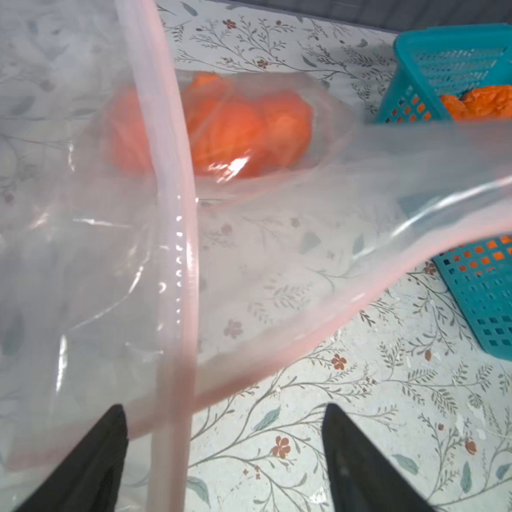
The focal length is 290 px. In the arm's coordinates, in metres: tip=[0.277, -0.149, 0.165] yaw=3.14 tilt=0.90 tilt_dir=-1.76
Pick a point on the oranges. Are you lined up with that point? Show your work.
Oranges: pixel (238, 132)
Spot straight below the gripper: (180, 401)
Offset right in the image ≈ 0.019 m
Offset up in the image ≈ 0.152 m
Image right, in the arm's axes = (cos(yaw), sin(yaw)) = (cos(3.14), sin(3.14)) = (-1.000, 0.002)
Image up, in the arm's axes = (-sin(yaw), cos(yaw)) = (-0.002, -1.000)
Move = offset right × image right + offset up × image up = 0.019 × (-1.000, 0.002) + 0.152 × (-0.002, -1.000) = (-0.019, -0.152) m
New position = tip + move = (0.277, -0.149) + (-0.019, -0.152) = (0.258, -0.301) m
Distance to move = √((-0.019)² + (-0.152)²) = 0.153 m
Lined up (within 0.02 m)? 0.153 ≥ 0.02, so no
